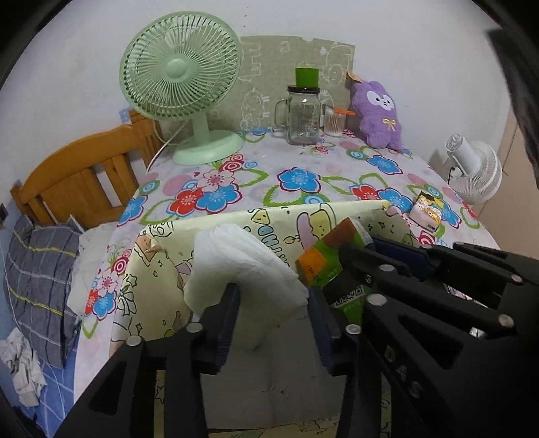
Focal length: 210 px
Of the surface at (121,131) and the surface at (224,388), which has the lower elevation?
The surface at (224,388)
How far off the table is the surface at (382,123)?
Roughly 0.072m
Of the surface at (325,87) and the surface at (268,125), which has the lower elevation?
The surface at (268,125)
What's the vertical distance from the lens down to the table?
Roughly 0.182m
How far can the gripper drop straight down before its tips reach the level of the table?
Roughly 0.064m
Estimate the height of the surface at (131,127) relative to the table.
Roughly 0.101m
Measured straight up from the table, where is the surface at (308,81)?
Roughly 0.159m
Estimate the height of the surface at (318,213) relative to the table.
Roughly 0.087m
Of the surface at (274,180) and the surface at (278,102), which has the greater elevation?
The surface at (278,102)
